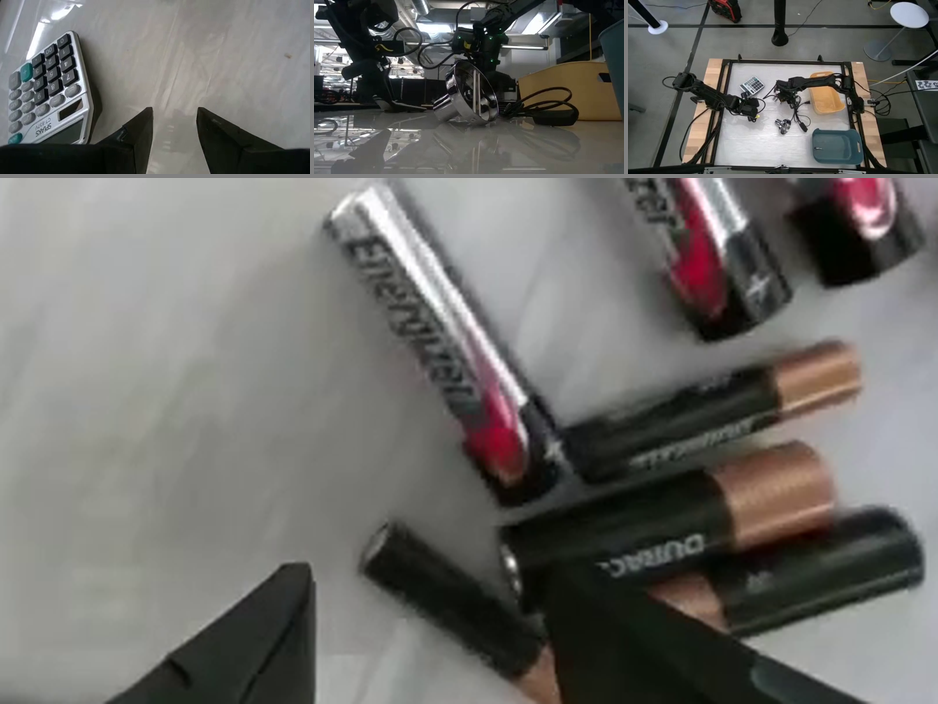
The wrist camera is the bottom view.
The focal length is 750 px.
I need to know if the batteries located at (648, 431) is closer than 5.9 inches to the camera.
yep
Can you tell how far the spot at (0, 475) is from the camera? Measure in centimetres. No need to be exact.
11 centimetres
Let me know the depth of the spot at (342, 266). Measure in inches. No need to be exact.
4 inches
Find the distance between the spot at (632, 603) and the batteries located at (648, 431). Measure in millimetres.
35 millimetres
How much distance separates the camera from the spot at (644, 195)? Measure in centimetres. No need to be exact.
11 centimetres
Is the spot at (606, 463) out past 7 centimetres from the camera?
yep
